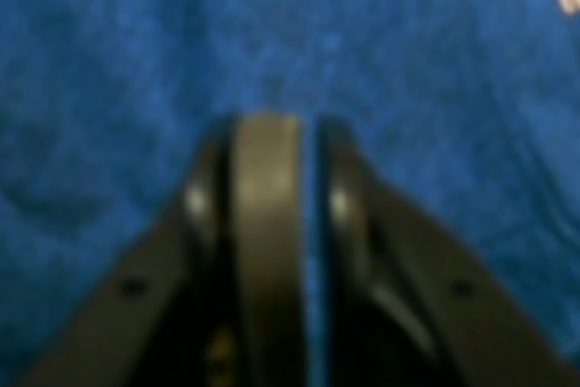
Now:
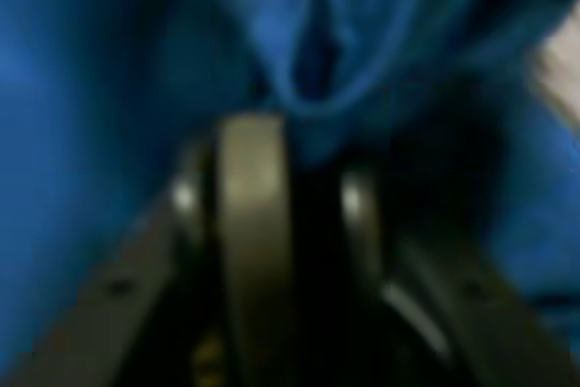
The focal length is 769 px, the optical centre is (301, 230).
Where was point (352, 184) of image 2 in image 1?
on the gripper
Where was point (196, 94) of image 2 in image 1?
out of view
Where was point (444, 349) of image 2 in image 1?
on the gripper
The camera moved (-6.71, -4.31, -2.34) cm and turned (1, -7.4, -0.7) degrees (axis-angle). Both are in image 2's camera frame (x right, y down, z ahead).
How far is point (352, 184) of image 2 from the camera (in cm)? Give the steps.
In image 1: it moves with the camera, so can't triangulate
Depth ≈ 10.0 cm
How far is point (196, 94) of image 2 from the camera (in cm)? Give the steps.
In image 1: out of view, so can't triangulate
Depth ≈ 17.1 cm
